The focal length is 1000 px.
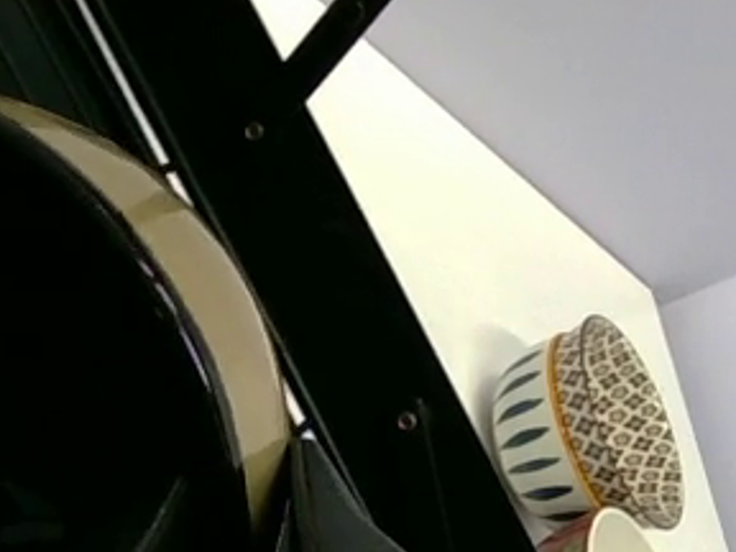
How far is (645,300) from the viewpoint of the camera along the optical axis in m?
0.927

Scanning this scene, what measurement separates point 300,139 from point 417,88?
0.387 meters

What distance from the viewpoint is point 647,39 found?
0.661 m

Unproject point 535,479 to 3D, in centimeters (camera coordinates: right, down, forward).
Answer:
(8.4, 10.3, 51.0)

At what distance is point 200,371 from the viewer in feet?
0.394

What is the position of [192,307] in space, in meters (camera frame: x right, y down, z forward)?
(-0.022, 0.004, 0.125)

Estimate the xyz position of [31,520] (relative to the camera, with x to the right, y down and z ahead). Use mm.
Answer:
(-59, 43, 168)

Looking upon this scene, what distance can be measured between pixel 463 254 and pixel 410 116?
9.3cm

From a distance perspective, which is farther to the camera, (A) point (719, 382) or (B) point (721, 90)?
(A) point (719, 382)

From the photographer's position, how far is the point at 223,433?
4.72 inches

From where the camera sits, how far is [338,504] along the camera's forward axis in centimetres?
11.3

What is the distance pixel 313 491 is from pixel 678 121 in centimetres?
67.9

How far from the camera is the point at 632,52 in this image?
2.192ft

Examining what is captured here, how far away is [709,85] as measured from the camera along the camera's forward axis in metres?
0.712

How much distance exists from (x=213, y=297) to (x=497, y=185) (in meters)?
0.602

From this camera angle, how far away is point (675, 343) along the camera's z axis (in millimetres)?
976

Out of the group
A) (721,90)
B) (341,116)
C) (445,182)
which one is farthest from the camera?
(721,90)

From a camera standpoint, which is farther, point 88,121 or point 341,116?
point 341,116

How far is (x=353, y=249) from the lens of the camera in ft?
0.961

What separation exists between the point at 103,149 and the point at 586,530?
14.37 inches

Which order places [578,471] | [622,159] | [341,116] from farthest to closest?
[622,159] → [341,116] → [578,471]

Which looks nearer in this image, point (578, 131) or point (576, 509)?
point (576, 509)

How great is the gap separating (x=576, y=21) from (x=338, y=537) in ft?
1.905
